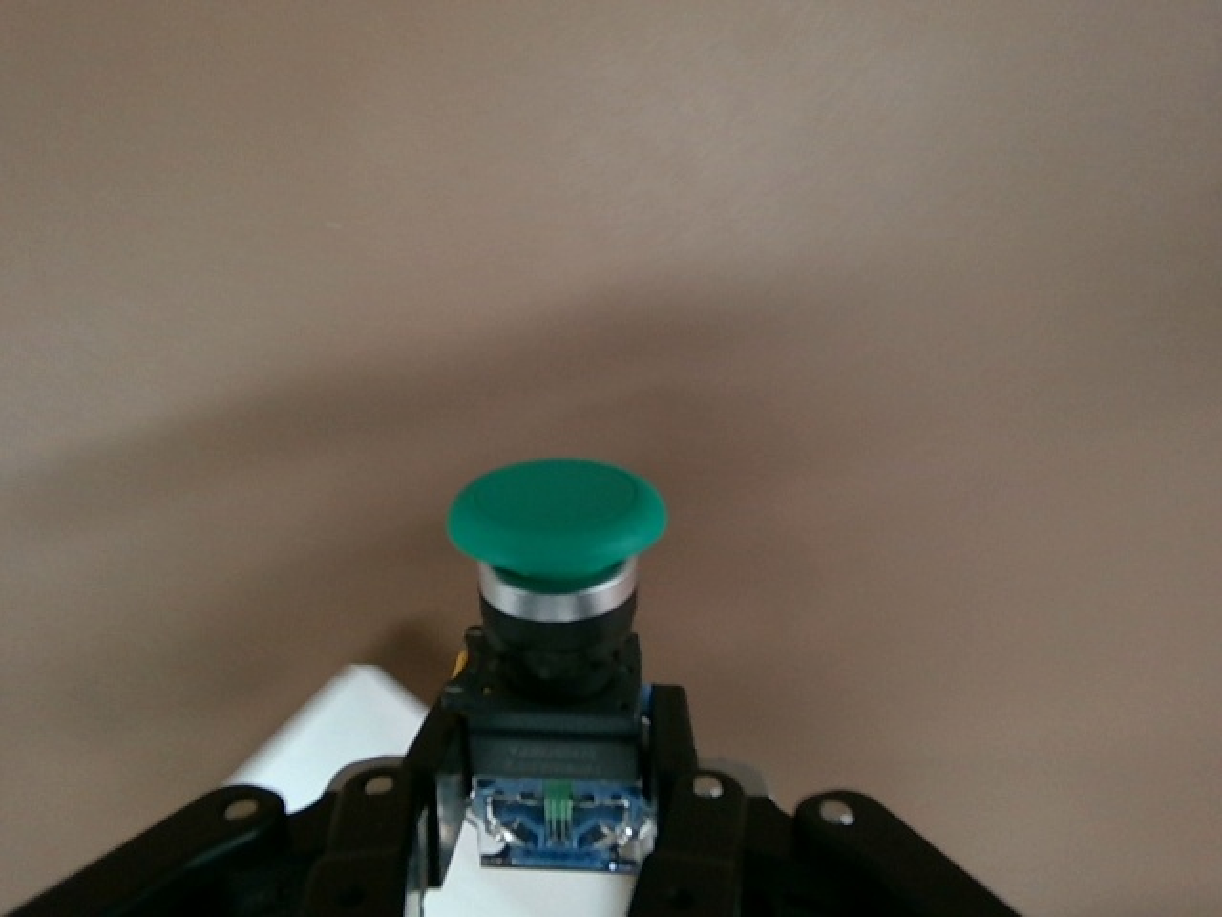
Q1. Estimate the green button @ [554, 524]'s real width, not how big it looks in the image. Answer in a sentence.
A1. The green button @ [554, 524] measures 3.9 cm across.

Q2. How far into the scene is the green button @ [554, 524], counting from the camera? Answer in a sentence.
A2. In camera coordinates, the green button @ [554, 524] has a depth of 12.9 cm.

